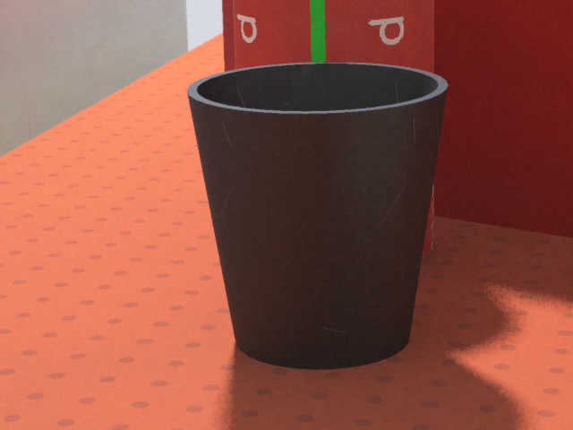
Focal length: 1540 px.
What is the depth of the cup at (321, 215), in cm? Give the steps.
Physical size ≈ 6.8 cm
Edges: (211, 215), (427, 215)
Size in the image = 427 - 211 = 216 px
Depth = focal length * physical size / size in the image = 1540 * 6.8 / 216 = 48.5 cm
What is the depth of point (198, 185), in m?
0.700
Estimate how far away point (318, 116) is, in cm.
44.7
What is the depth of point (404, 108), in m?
0.455
